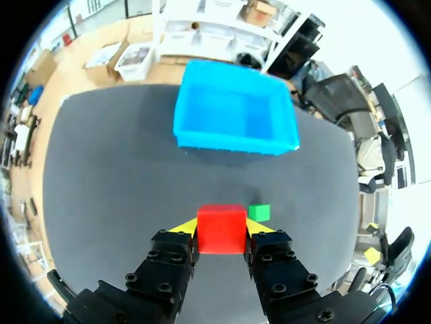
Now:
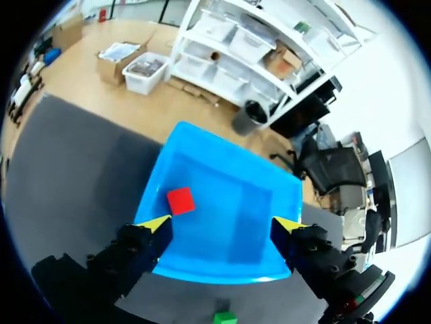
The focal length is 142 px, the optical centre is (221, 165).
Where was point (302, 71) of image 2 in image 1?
[281, 17]
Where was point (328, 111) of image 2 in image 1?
[318, 48]
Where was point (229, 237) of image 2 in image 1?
[243, 131]
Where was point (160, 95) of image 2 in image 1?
[157, 74]
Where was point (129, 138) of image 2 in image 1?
[156, 88]
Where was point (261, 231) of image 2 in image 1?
[268, 128]
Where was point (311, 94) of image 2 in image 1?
[296, 34]
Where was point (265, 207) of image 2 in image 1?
[266, 110]
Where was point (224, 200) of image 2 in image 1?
[232, 107]
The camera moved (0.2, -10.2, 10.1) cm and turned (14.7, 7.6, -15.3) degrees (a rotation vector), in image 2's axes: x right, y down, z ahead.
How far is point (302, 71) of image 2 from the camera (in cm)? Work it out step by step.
Match in image 1: (281, 17)
Lens distortion: too large to triangulate
Depth by eye ≈ 103.1 cm
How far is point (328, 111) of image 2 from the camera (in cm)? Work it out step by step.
Match in image 1: (318, 48)
Lens distortion: too large to triangulate
Depth by eye ≈ 106.9 cm
